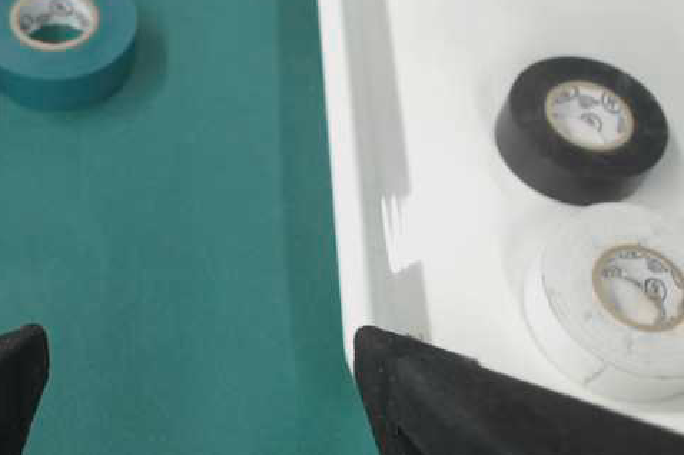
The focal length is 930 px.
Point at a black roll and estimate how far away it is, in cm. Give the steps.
Pixel: (580, 128)
Edge pixels: (509, 96), (651, 167)
Size in the image = sqrt((651 - 509)**2 + (167 - 96)**2) = 159 px
Physical size ~ 6.3 cm
Distance = focal length * physical size / size in the image = 930 * 6.3 / 159 = 36.8 cm
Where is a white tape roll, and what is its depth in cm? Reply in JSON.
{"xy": [606, 281], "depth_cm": 35.0}
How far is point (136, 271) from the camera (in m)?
0.354
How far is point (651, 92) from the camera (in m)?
0.420
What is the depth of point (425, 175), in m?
0.386
